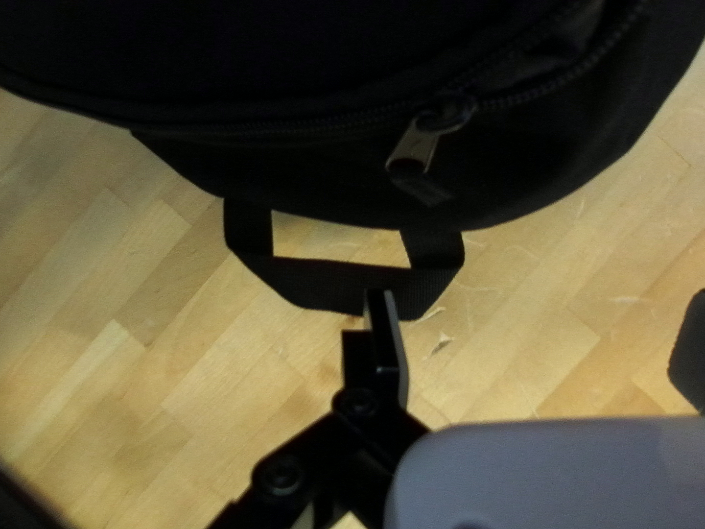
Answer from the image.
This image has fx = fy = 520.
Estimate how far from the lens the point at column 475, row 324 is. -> The point at column 475, row 324 is at a depth of 30.6 cm.
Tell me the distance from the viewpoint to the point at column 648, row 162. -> The point at column 648, row 162 sits 30.6 cm from the camera.
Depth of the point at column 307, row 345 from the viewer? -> The point at column 307, row 345 appears at a camera distance of 30.4 cm.
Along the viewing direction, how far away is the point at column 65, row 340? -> From the viewpoint of this photo, the point at column 65, row 340 is 30.2 cm away.
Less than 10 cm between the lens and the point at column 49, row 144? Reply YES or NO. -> NO
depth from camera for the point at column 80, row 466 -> The depth of the point at column 80, row 466 is 30.3 cm.
